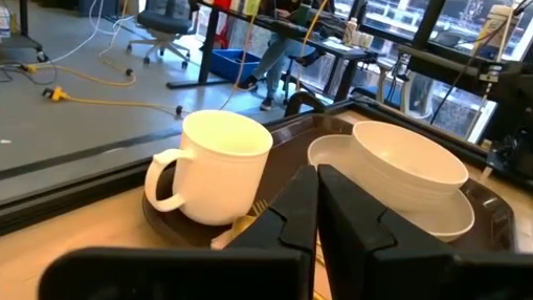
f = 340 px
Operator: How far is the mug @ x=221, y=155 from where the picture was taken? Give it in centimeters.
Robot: The camera is 28.9cm from the mug @ x=221, y=155.
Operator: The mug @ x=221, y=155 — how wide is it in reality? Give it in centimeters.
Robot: That'd be about 9.1cm.
